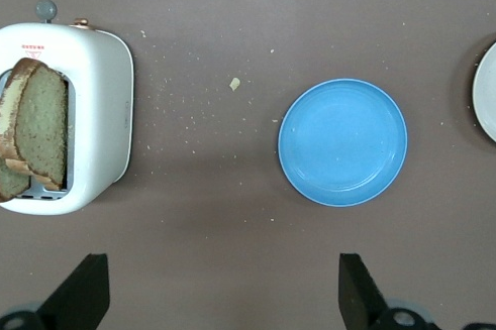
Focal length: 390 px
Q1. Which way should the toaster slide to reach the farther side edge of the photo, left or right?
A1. right

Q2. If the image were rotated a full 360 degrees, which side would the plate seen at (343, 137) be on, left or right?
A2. right

